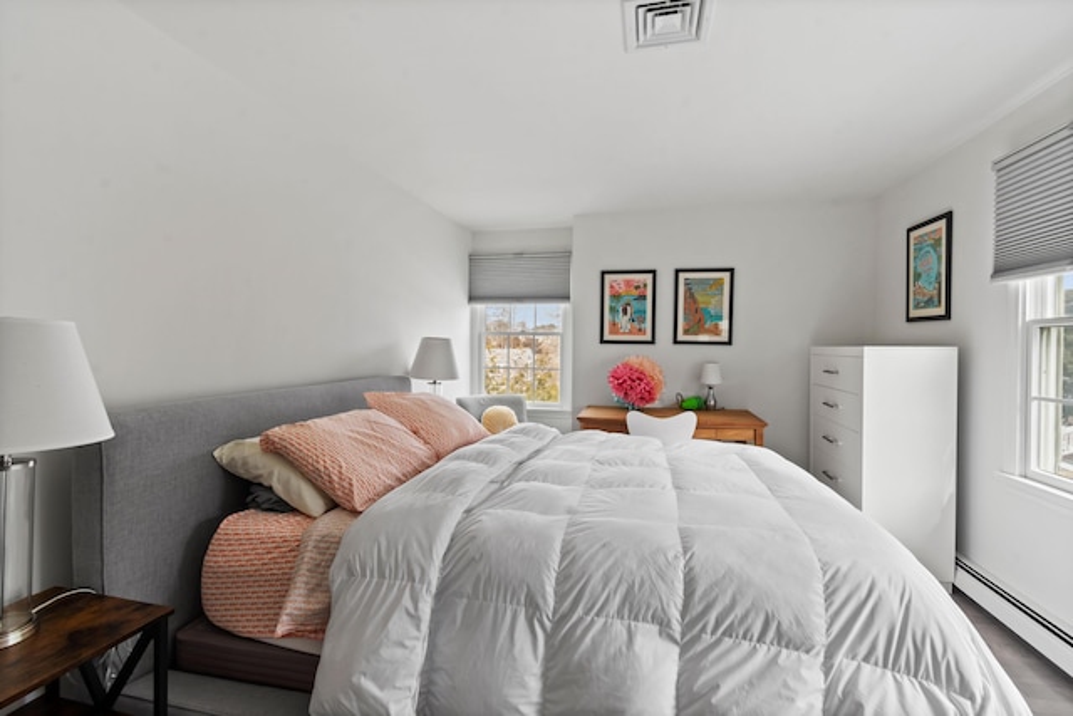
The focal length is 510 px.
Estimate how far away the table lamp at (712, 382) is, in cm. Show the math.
Opposite edges: (711, 361), (711, 410)
True size ≈ 38.1 cm
Size in the image = 410 - 361 = 49 px
Depth = focal length × true size / size in the image = 510 × 38.1 / 49 = 396.6 cm
